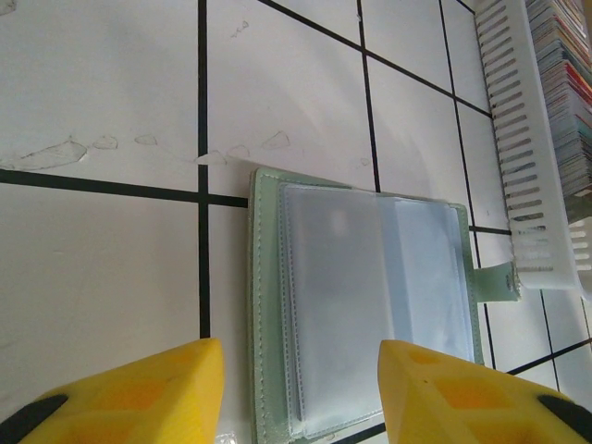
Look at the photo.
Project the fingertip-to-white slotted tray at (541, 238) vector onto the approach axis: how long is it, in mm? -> 164
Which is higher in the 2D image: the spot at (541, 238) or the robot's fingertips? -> the spot at (541, 238)
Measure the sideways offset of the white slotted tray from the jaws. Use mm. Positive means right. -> +177
